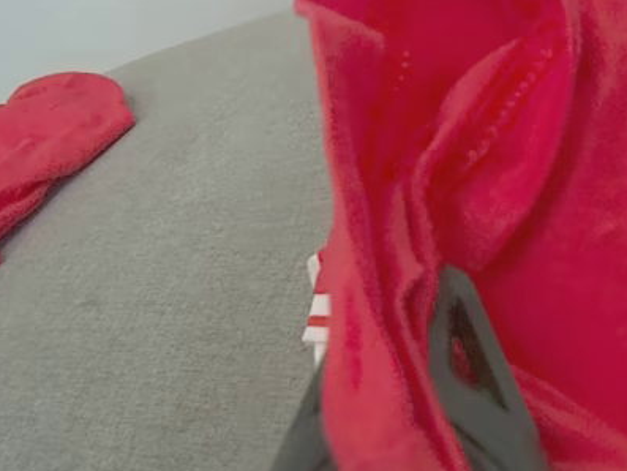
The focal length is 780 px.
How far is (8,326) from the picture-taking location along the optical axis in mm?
396

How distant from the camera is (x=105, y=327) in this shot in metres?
0.34

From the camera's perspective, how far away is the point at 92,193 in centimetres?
44.5

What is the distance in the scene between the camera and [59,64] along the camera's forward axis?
0.96 meters

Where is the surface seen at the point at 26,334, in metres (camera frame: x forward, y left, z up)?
(0.381, 0.130, -0.045)

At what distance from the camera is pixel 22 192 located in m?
0.47

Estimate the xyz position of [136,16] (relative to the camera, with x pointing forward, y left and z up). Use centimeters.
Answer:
(84.1, 18.2, 22.9)

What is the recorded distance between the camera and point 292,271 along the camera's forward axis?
0.29 m

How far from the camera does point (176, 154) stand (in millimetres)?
420

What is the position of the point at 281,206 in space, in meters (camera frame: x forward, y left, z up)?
(0.325, 0.012, 0.012)

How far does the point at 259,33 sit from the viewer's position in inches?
19.50

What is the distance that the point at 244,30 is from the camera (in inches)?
20.63
